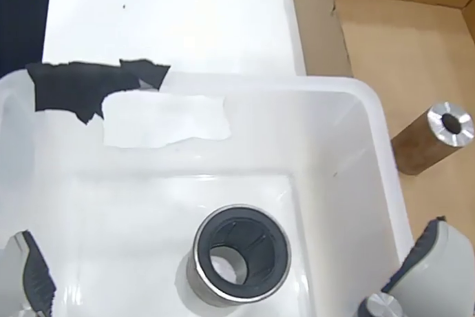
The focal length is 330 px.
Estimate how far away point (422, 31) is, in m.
0.333
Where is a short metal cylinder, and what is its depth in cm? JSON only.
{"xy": [238, 260], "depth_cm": 23.3}
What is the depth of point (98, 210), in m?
0.238
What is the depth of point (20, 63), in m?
0.390
